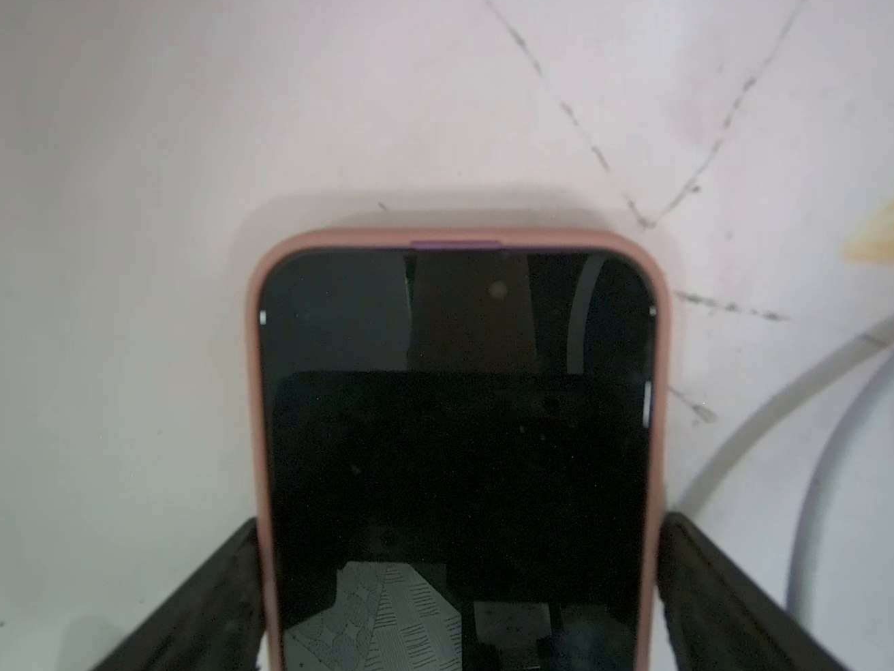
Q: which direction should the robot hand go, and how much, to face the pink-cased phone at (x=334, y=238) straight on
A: Left: 0.9 inches, up: 2.3 inches.
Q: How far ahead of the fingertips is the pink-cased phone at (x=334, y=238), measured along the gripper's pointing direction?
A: 0.4 inches.
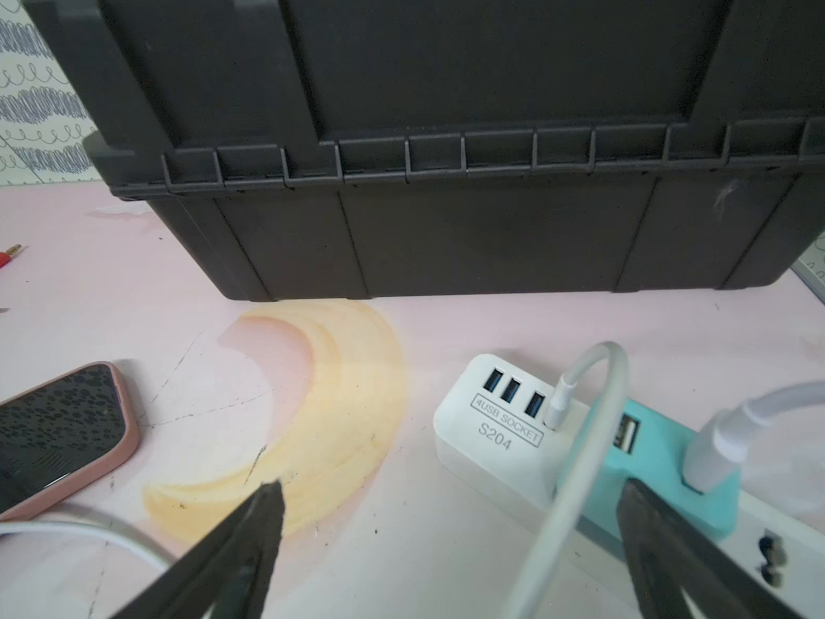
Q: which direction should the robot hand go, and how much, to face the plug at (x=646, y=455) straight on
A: Right: 2.2 inches, up: 0.2 inches.
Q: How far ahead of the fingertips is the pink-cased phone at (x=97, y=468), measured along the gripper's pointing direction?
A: 2.3 inches.
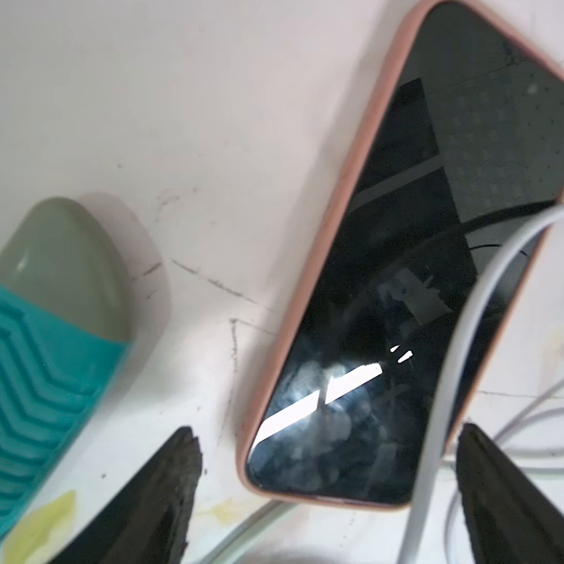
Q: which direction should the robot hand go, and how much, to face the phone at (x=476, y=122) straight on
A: Right: 1.7 inches, up: 2.8 inches.
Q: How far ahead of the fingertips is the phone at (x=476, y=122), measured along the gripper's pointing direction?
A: 1.7 inches.
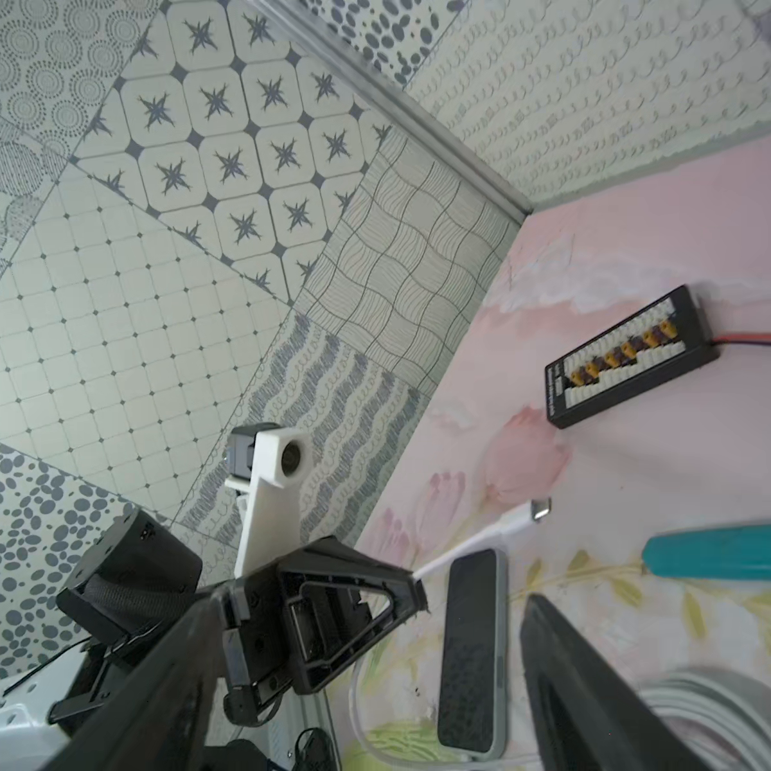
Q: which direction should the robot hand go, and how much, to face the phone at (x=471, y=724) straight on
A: Right: 3.3 inches, down: 11.7 inches.
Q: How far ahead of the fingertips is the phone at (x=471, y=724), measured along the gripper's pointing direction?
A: 5.1 inches.
